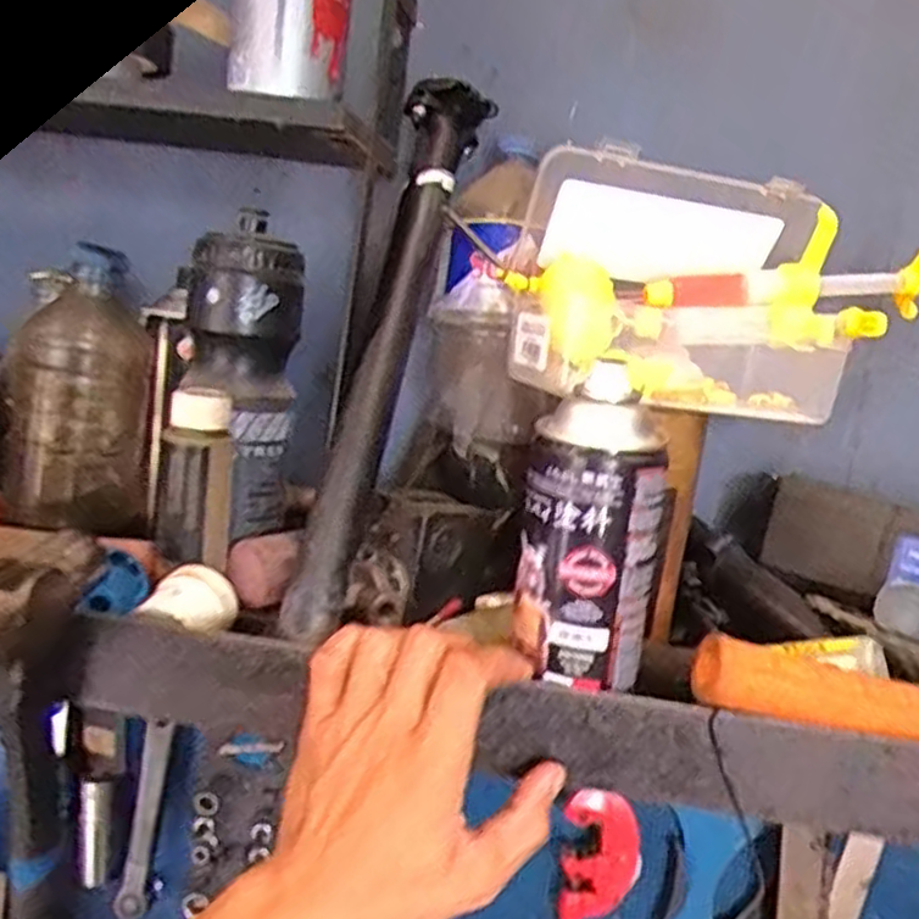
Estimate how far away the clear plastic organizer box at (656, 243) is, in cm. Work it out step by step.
Edges: (508, 349), (851, 347)
True span ~ 20.9 cm
Span in the image = sqrt((851 - 508)**2 + (349 - 347)**2) = 343 px
Focal length ~ 880 px
Depth = focal length * true span / span in the image = 880 * 20.9 / 343 = 53.6 cm
